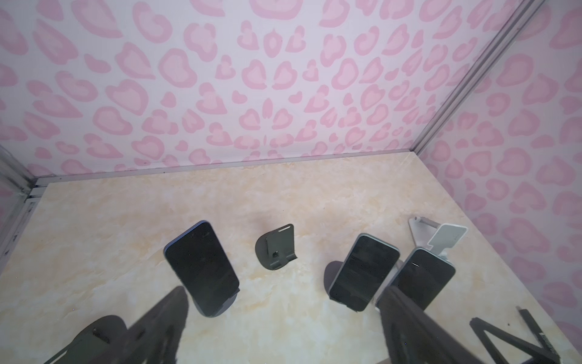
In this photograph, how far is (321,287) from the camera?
0.437 metres

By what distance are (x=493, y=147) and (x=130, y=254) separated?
969 millimetres

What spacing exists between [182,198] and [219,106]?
0.235 metres

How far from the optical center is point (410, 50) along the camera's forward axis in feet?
1.673

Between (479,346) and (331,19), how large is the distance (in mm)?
694

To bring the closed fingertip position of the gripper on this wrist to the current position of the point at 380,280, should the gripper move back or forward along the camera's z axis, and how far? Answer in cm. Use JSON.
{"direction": "forward", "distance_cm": 26.2}

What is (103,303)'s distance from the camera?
368 millimetres

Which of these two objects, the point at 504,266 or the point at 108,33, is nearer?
the point at 108,33

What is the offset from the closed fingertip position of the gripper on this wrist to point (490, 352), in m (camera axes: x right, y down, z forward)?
(0.292, 0.172, 0.191)

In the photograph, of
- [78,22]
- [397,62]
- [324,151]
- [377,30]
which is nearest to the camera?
[78,22]

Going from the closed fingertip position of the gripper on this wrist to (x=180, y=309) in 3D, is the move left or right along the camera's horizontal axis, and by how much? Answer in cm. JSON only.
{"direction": "left", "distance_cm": 4.4}

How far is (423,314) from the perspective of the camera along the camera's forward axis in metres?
0.072

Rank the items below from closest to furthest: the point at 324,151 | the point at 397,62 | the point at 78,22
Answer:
1. the point at 78,22
2. the point at 397,62
3. the point at 324,151

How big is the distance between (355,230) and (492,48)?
586 millimetres

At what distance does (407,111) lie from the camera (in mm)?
660

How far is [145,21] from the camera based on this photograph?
0.355 metres

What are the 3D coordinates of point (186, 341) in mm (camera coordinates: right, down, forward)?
(-168, 258, 353)

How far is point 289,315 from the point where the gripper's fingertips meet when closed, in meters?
0.360

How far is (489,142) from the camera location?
59.3 cm

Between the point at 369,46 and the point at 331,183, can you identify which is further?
the point at 331,183

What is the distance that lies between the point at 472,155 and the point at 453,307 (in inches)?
17.41

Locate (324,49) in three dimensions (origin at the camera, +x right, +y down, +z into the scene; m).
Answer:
(0.093, -0.280, 0.462)

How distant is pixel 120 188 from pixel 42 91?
0.221 metres

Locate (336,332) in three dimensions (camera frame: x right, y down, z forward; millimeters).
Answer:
(103, 271, 391)

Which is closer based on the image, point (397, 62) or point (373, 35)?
point (373, 35)

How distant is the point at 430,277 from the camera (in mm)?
366

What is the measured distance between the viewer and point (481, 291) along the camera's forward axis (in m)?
0.480
